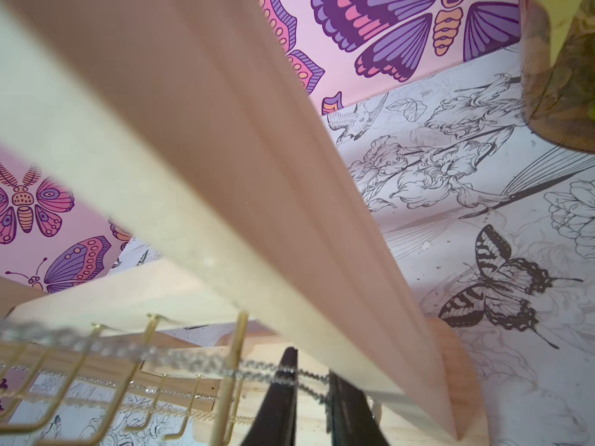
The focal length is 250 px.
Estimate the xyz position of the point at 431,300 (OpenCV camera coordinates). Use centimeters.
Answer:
(11.0, 5.9, 19.9)

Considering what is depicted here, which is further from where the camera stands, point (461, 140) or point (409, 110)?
point (409, 110)

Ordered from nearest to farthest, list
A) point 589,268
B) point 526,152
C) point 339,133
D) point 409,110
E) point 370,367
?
point 370,367 → point 589,268 → point 526,152 → point 409,110 → point 339,133

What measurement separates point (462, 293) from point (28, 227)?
2.720 feet

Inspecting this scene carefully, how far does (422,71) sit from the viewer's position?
1.256 feet

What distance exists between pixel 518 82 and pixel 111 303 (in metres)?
0.393

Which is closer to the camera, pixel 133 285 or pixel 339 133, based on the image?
pixel 133 285

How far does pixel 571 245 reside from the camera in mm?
166

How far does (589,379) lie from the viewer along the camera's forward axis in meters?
0.133

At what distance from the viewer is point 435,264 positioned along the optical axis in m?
0.212

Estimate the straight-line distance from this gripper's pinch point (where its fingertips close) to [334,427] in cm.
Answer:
2.5

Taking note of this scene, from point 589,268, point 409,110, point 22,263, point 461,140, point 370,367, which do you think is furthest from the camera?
point 22,263

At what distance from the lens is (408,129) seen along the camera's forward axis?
318mm

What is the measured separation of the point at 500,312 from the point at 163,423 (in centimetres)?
34.6

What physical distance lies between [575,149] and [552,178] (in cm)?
3.2

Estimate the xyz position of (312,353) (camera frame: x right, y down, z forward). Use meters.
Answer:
(0.004, 0.031, 0.064)

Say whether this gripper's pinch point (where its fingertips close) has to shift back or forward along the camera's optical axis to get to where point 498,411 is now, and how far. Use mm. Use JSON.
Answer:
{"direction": "forward", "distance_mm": 51}

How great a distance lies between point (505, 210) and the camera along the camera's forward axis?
0.662 ft

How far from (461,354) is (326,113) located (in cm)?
43.5

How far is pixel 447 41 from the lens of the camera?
0.343 metres

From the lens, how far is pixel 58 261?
2.056 feet

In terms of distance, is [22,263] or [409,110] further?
[22,263]

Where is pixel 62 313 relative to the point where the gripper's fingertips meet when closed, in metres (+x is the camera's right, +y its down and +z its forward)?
(-0.104, -0.014, 0.016)

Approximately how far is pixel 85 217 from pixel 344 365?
81.5 centimetres

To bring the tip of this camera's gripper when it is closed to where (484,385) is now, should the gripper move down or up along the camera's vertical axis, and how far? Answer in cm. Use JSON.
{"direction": "down", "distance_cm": 4.9}

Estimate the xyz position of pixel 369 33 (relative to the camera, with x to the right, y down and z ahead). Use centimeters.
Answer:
(10.9, -26.7, 36.8)

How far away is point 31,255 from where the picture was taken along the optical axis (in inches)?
23.33
